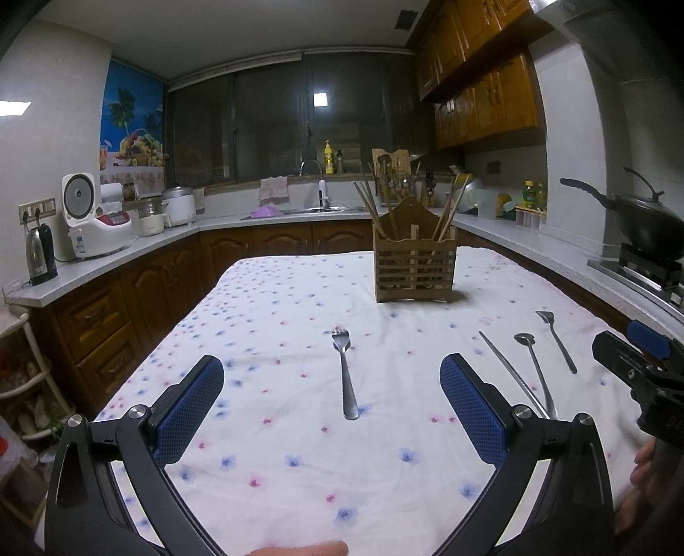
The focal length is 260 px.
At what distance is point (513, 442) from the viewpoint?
0.168 feet

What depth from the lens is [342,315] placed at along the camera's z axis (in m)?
0.42

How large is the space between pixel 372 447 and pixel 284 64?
8.401 ft

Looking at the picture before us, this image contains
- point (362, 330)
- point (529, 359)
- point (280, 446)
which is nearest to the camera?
point (280, 446)

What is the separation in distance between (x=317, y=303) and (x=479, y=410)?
0.41 m

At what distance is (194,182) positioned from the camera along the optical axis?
203.5 cm

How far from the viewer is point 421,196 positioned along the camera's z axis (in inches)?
68.88

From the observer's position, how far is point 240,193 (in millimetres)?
1930

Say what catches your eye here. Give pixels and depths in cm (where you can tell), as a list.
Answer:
- kettle [41,256]
- spoon [537,369]: 24.0 cm
- wooden utensil holder [413,267]: 43.8 cm
- wok [641,218]

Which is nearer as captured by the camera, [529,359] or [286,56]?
[529,359]

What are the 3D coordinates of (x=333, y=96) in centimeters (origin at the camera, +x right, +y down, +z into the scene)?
(3.9, -153.0, 180.7)

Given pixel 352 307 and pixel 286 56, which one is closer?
pixel 352 307

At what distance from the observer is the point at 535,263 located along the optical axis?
568 mm

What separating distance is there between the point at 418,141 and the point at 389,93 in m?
0.49

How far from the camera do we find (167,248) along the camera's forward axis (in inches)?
46.03

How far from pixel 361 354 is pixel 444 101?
2.02 m

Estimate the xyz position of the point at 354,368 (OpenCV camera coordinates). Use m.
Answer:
(0.030, 0.102, 0.300)

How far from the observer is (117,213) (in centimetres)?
90.2
